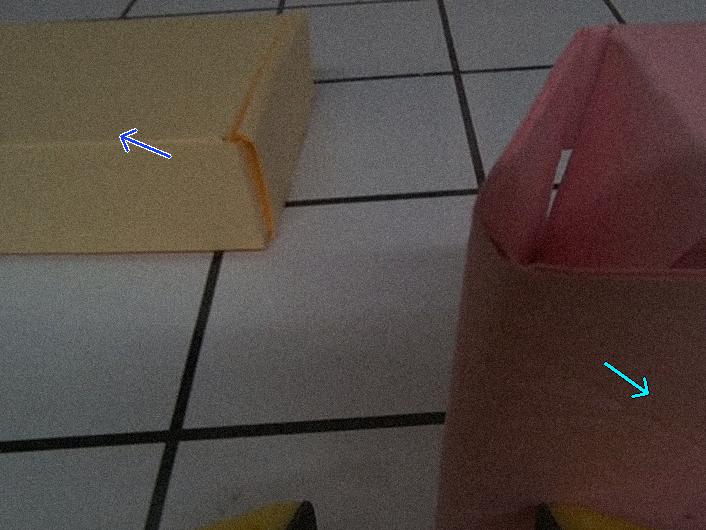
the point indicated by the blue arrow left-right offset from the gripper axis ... 95 millimetres left.
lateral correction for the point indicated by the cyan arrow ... Right.
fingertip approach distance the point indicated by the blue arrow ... 115 millimetres.
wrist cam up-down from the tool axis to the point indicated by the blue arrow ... 47 millimetres up.
